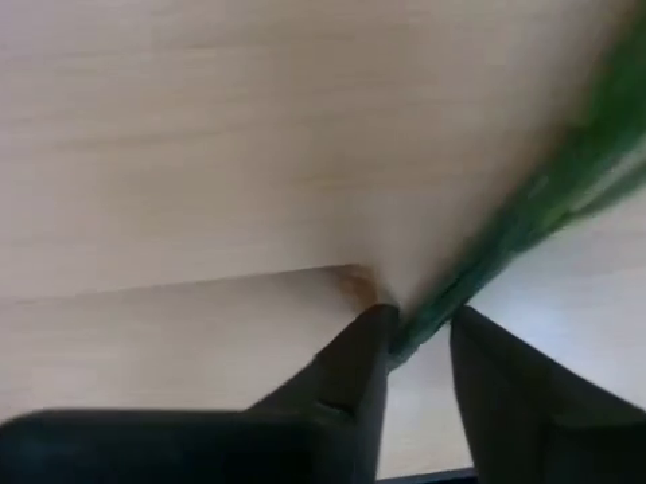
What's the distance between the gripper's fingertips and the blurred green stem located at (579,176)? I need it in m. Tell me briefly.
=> The blurred green stem located at (579,176) is located 0.050 m from the end effector's fingertips.
